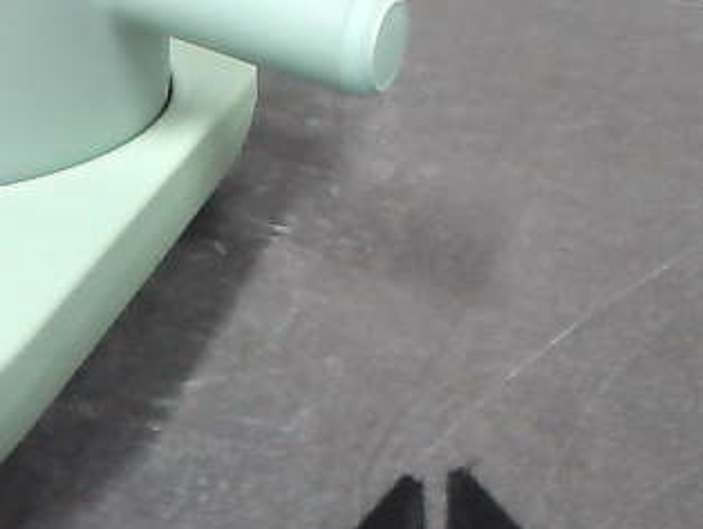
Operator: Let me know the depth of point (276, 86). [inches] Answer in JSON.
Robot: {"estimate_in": 19.6}
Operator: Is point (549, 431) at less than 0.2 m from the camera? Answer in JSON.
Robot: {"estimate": false}
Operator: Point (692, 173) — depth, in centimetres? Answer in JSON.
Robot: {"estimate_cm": 45.7}
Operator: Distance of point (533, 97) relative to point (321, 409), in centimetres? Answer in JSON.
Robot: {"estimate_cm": 26.4}
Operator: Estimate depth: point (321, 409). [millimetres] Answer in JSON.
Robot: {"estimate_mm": 308}
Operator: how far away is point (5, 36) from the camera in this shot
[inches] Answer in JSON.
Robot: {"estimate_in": 10.8}
